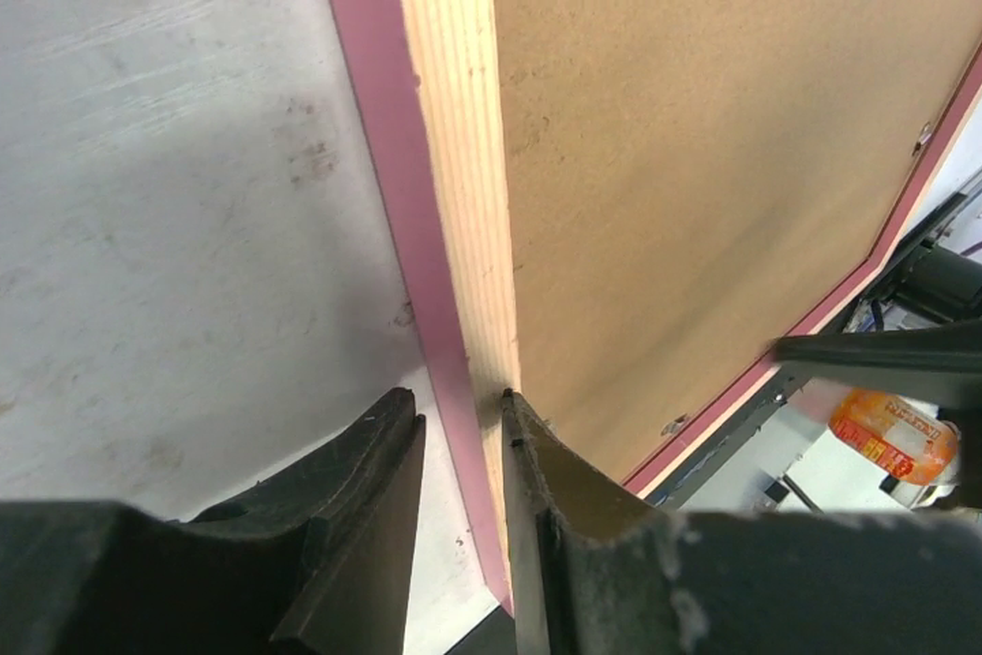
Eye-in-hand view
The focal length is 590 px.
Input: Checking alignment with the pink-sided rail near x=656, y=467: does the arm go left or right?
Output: right
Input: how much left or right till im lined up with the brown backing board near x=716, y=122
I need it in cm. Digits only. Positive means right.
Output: 8
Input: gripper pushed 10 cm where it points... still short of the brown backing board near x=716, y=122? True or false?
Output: false
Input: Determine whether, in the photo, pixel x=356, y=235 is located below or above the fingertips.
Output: above
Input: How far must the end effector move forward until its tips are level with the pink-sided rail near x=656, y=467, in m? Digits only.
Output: 0.07
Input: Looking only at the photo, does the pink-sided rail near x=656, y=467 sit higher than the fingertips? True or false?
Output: false
